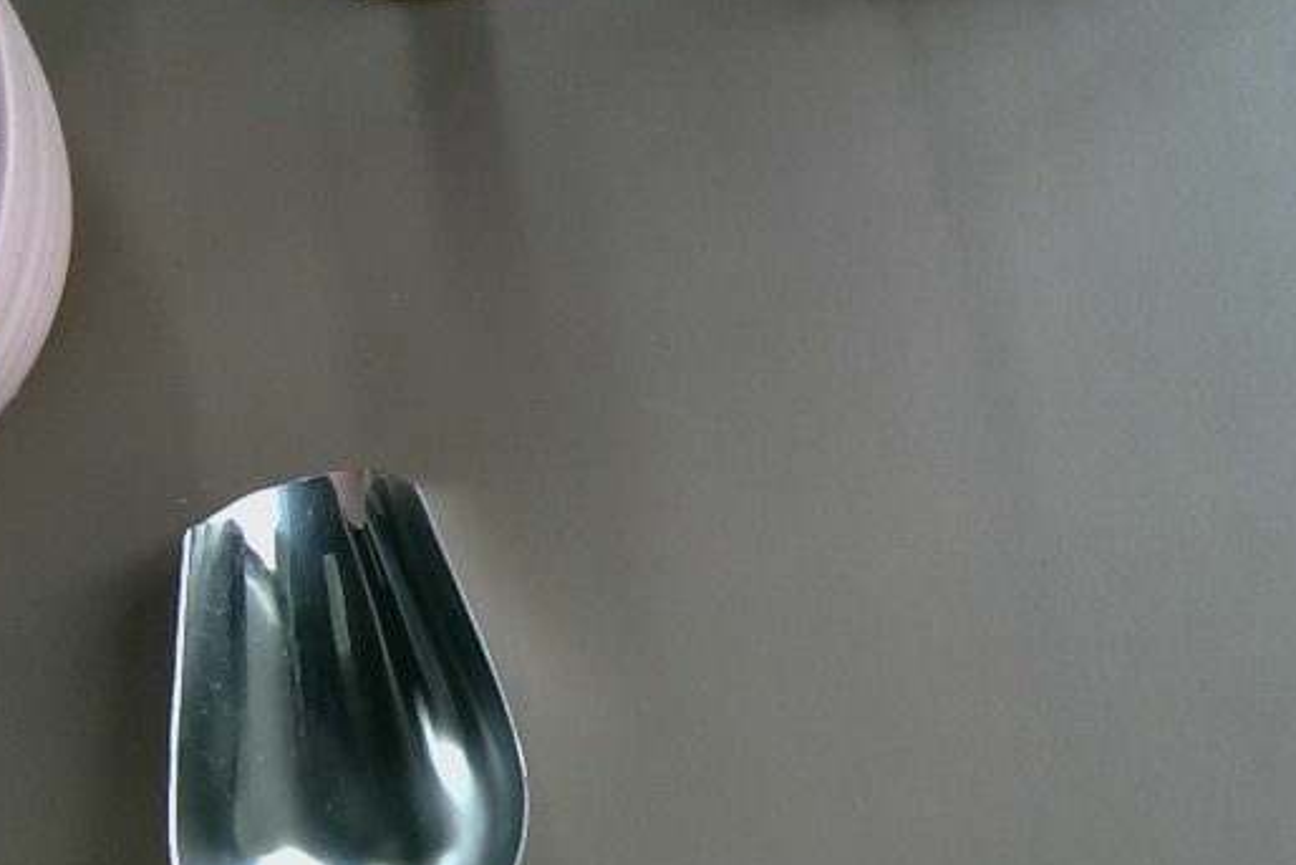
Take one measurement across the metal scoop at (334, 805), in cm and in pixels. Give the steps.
Real size ≈ 9.8 cm
Opposite edges: (170, 805), (528, 805)
Apparent size = 528 - 170 = 358 px
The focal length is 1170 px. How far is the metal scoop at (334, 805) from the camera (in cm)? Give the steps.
Distance = focal length · real size / apparent size = 1170 · 9.8 / 358 = 32.0 cm
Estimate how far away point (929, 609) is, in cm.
35.4
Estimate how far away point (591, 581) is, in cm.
35.5
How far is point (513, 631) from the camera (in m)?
0.354
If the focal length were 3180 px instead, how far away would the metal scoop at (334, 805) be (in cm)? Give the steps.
Distance = focal length · real size / apparent size = 3180 · 9.8 / 358 = 87.1 cm
